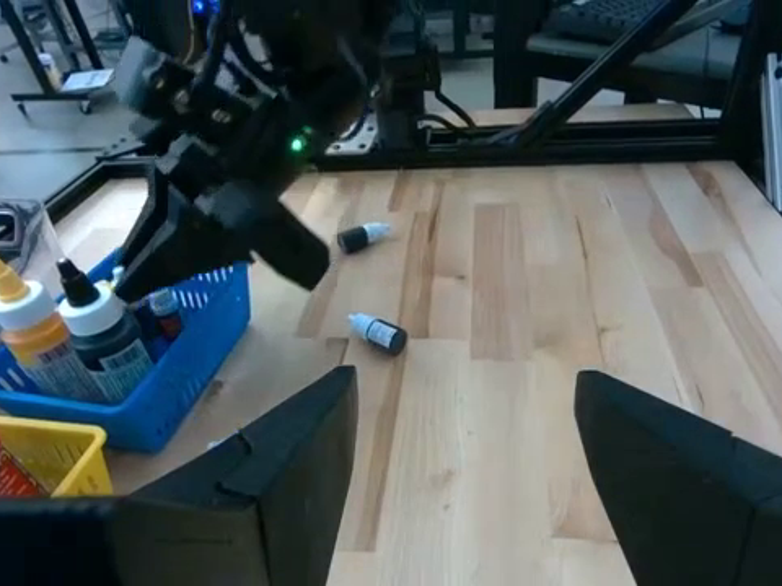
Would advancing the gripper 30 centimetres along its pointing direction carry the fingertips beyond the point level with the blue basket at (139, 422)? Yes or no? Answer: yes
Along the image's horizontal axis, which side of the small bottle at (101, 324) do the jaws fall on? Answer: right
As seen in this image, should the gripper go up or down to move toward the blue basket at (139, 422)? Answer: down
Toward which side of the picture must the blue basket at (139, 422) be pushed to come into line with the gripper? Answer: right
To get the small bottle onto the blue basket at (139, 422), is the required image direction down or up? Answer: down
